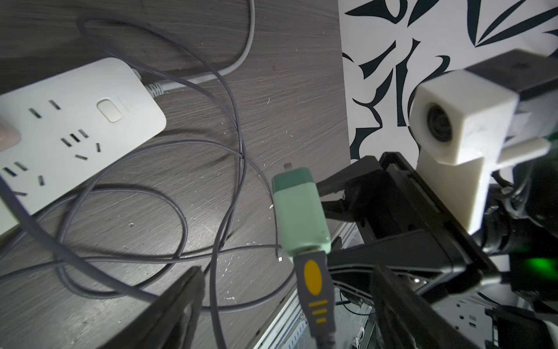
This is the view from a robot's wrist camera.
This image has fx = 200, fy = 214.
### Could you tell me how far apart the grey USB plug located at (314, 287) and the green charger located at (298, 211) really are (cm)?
3.3

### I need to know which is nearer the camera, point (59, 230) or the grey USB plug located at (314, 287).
grey USB plug located at (314, 287)

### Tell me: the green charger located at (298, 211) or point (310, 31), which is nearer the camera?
green charger located at (298, 211)

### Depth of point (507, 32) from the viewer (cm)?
41.2

